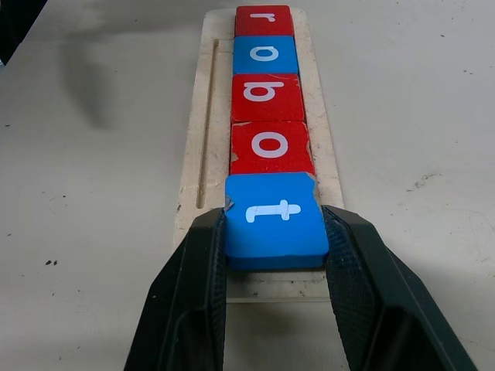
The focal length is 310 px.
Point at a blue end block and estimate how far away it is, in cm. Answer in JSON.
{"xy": [275, 224], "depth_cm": 9.0}
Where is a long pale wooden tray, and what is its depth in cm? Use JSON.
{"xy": [205, 170], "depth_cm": 12.0}
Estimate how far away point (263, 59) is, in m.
0.149
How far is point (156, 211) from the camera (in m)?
0.116
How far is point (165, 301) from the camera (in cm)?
6.0
